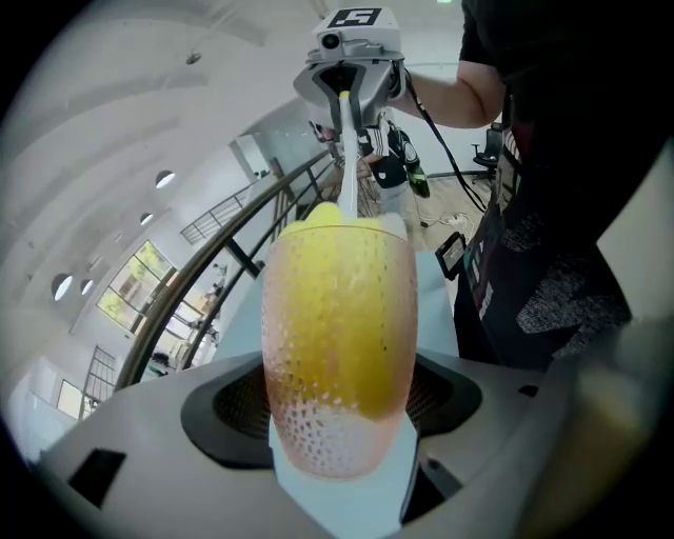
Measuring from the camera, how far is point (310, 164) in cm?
164.8

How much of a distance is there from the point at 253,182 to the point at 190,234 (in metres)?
3.85

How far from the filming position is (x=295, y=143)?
394.0 cm

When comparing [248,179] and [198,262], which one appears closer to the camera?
[198,262]

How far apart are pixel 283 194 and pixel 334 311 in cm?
396.7

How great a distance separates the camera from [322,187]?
1.71m

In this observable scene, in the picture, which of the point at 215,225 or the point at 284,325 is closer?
the point at 284,325

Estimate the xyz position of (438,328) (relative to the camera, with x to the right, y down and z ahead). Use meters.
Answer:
(0.260, 0.148, 0.344)

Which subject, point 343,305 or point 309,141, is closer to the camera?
point 343,305

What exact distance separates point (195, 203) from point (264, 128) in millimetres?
3244

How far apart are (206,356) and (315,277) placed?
5.91 m

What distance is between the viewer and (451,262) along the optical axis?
1.240 ft

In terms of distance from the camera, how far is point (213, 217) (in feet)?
14.20

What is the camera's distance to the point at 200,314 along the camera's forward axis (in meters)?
5.56

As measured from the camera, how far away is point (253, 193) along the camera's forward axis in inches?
104.16

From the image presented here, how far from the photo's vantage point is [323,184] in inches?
67.52

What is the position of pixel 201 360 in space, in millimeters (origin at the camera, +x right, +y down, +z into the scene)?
(-4083, 2778, 3629)

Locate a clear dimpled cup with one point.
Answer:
(339, 316)
